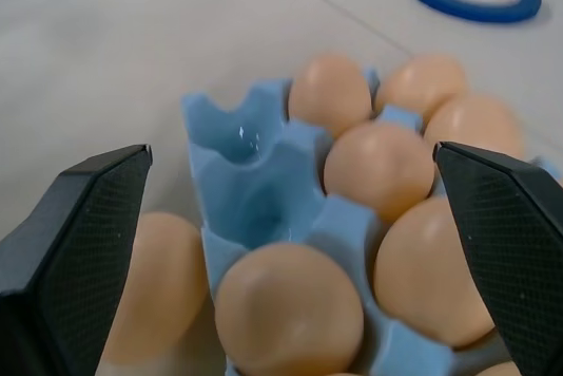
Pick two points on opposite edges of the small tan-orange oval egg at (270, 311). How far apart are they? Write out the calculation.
Real size ≈ 4.3 cm
Edge pixels: (215, 311), (362, 311)
Size in pixels = 362 - 215 = 147 px
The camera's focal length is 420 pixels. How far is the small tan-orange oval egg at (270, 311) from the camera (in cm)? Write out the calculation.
Distance from the camera = focal length · real size / size in pixels = 420 · 4.3 / 147 = 12.3 cm
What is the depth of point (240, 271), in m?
0.123
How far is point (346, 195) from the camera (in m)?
0.161
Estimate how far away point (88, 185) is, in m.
0.073
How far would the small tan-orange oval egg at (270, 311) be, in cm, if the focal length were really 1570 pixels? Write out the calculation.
Distance from the camera = focal length · real size / size in pixels = 1570 · 4.3 / 147 = 45.9 cm
